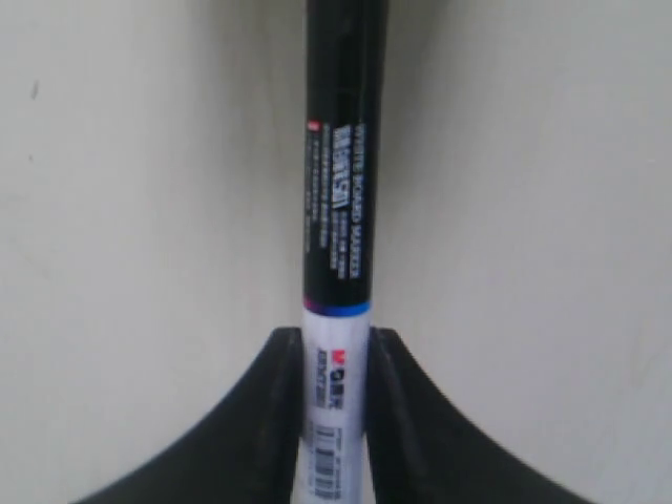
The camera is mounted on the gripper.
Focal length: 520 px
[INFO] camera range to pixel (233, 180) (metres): 0.135
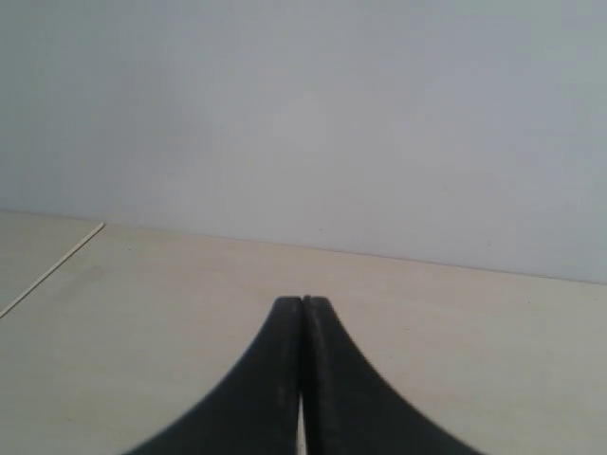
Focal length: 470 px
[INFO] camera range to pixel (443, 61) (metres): 0.541
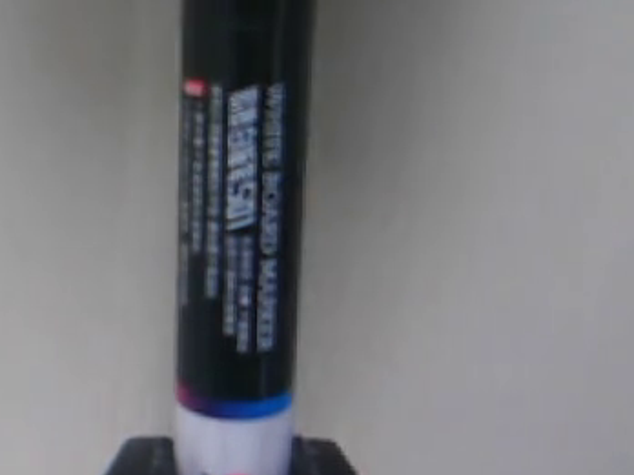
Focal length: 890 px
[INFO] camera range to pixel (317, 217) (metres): 0.129
